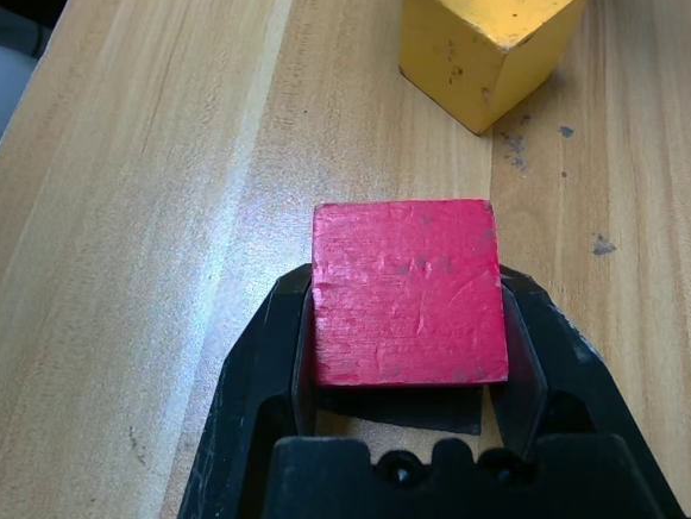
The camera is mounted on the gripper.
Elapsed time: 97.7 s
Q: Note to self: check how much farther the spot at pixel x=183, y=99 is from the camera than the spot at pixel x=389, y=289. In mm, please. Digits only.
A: 66
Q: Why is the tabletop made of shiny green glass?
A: The tabletop isn't green glass; it has a light brown wood-grain surface.
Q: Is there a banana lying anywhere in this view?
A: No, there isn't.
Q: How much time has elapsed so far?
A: 97.7 seconds
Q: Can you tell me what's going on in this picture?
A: A black gripper has its jaws around a pinkish-red block above a light wood-grain surface, with a scuffed yellow block nearby.
